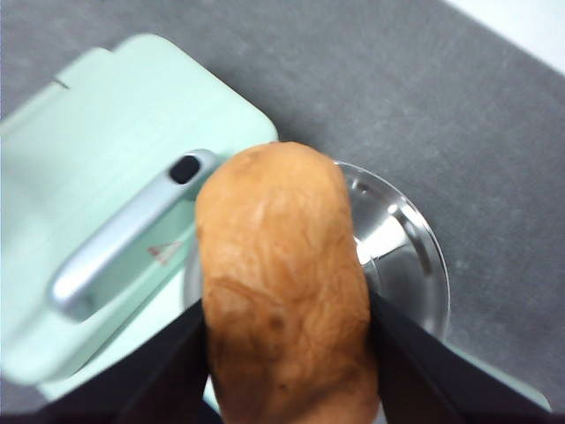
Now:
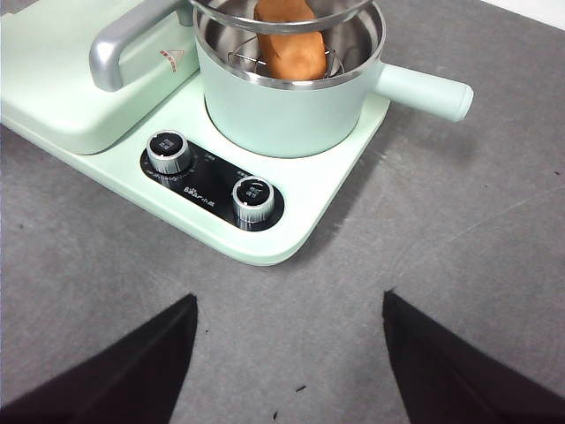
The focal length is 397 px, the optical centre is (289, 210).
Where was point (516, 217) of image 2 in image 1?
out of view
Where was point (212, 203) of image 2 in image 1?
out of view
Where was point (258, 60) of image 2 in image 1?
hidden
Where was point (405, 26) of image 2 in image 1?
[483, 135]
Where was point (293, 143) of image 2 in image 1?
hidden
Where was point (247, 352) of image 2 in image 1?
out of view
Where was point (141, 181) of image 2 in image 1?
out of view
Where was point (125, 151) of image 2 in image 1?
hidden
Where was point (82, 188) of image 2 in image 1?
hidden
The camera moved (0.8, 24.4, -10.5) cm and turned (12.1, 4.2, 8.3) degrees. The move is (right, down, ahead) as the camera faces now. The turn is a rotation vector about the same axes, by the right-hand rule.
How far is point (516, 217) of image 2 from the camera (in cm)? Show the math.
In image 1: out of view, so can't triangulate
Depth by eye ≈ 40.9 cm
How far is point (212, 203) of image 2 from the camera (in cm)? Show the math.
In image 1: out of view, so can't triangulate
Depth by eye ≈ 32.4 cm
